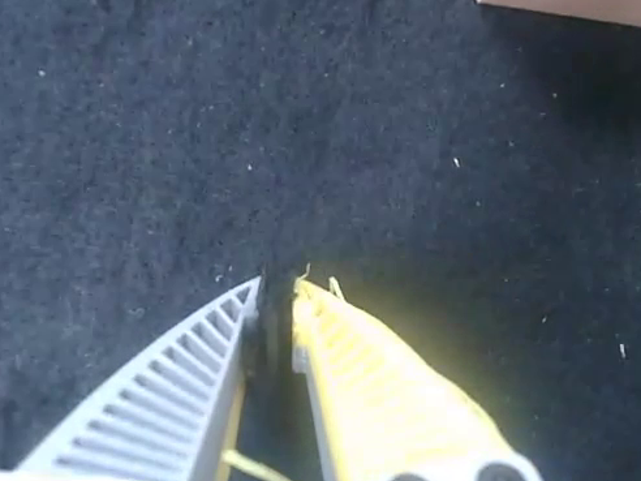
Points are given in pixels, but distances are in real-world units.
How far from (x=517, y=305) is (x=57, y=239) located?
10.2 cm

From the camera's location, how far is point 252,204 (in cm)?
13.1

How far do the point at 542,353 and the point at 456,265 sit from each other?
0.091 ft

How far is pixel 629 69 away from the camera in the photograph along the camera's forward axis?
0.137 metres

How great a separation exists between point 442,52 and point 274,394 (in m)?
0.085

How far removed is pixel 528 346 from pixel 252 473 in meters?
0.067

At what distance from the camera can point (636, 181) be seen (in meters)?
0.135

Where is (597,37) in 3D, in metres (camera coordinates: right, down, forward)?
(0.068, -0.050, 0.143)

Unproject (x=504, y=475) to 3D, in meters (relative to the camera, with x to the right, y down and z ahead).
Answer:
(0.023, 0.029, 0.075)

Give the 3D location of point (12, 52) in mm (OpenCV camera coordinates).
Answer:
(-71, -43, 136)

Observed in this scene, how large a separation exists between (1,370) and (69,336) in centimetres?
1.6

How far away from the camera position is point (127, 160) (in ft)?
0.426

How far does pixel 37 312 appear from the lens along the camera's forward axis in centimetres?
12.9

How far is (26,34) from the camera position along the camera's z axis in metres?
0.136

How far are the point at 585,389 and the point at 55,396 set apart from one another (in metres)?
0.119

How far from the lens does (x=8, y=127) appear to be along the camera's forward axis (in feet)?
0.446

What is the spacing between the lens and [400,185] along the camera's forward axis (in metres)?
0.133

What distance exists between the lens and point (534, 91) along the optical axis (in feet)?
0.441
